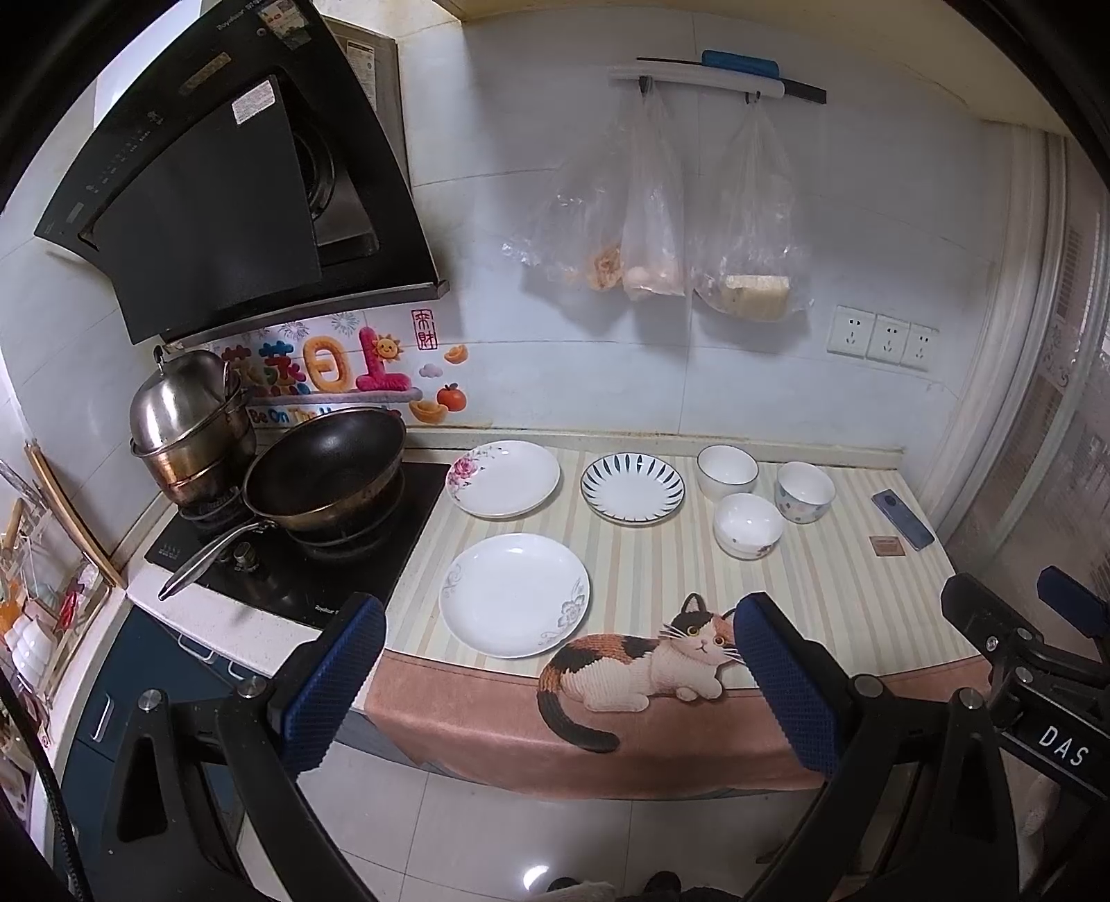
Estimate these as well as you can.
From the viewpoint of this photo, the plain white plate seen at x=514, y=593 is 59.2 cm away.
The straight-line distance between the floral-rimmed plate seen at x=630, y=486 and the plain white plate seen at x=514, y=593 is 29.5 cm.
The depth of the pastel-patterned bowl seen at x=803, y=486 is 67.2 cm.
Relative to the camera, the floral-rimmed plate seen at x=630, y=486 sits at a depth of 75.9 cm.
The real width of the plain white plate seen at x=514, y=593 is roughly 21.4 cm.
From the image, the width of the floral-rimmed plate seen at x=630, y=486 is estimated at 18.4 cm.
